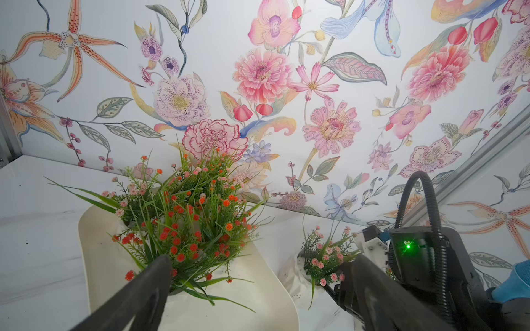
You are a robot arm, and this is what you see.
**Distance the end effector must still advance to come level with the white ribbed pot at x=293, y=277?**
0.173 m

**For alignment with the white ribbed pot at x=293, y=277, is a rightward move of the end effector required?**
yep

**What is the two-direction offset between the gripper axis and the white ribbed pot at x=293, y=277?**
right 0.063 m, down 0.278 m

